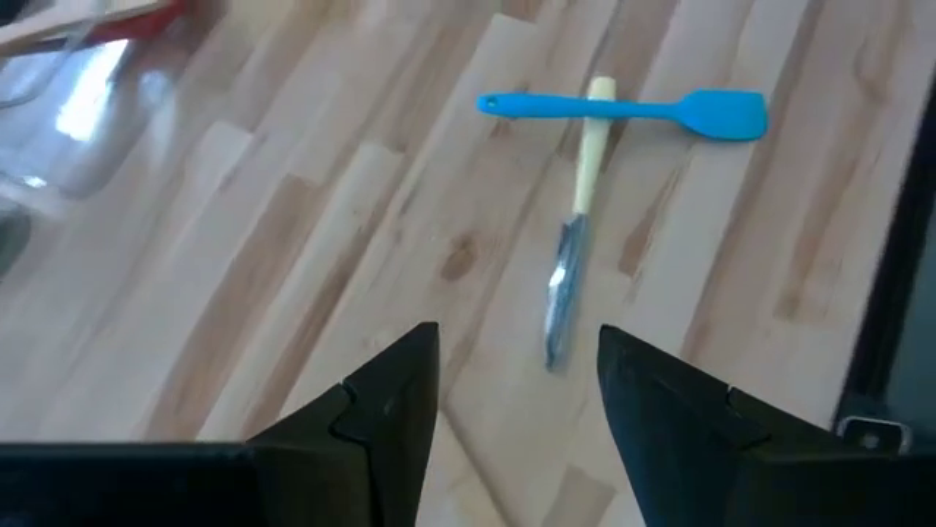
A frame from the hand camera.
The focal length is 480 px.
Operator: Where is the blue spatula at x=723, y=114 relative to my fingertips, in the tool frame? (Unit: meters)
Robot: right 0.169 meters, up 0.043 meters and forward 0.258 meters
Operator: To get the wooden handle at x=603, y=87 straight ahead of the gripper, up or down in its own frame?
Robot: up
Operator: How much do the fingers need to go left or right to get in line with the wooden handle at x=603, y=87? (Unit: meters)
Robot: right 0.086 meters
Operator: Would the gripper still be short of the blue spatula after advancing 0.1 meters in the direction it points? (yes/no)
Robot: yes
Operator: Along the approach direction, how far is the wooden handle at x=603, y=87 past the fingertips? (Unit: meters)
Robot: about 0.276 meters
